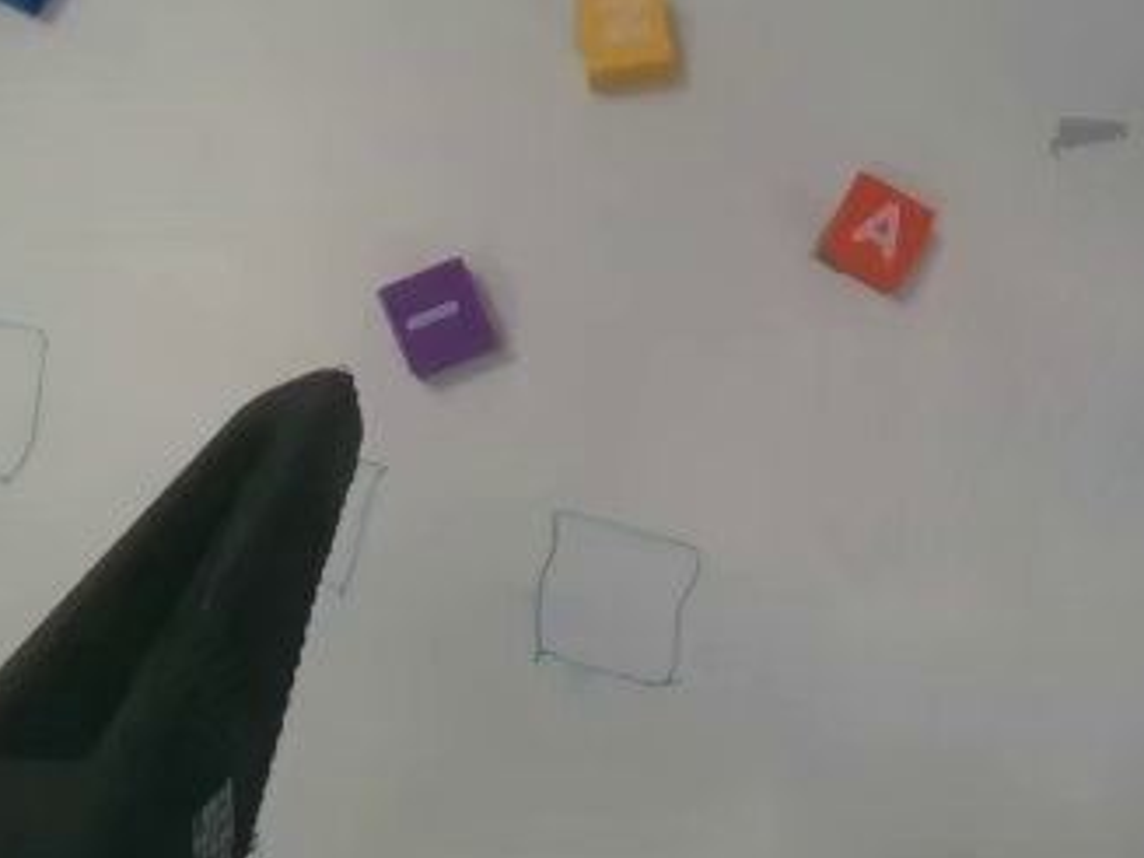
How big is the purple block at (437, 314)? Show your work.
Actual size ≈ 3.2 cm
Edges: (420, 271), (457, 362)
Size in the image = √((457 − 420)² + (362 − 271)²) = 98 px
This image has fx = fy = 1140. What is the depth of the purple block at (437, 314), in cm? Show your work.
Depth = focal length × actual size ÷ size in the image = 1140 × 3.2 ÷ 98 = 37.2 cm
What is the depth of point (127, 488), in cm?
37.0
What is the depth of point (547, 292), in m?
0.387
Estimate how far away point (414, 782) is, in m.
0.368
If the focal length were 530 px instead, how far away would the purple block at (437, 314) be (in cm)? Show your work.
Depth = focal length × actual size ÷ size in the image = 530 × 3.2 ÷ 98 = 17.3 cm
